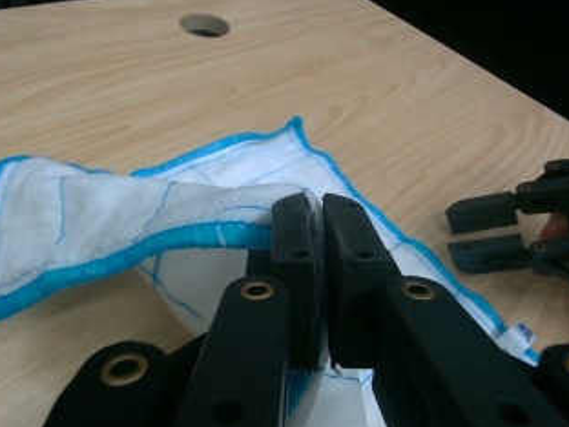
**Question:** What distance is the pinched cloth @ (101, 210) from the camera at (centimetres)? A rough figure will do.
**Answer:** Around 15 cm.

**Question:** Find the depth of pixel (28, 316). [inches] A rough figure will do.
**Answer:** Close to 7 in.

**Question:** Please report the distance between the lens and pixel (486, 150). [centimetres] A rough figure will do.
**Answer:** About 35 cm from the camera.

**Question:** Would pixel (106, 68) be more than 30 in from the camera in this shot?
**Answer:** No.

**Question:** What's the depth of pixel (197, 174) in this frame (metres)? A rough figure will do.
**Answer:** The depth is 0.25 m.

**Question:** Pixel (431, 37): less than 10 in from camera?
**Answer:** No.

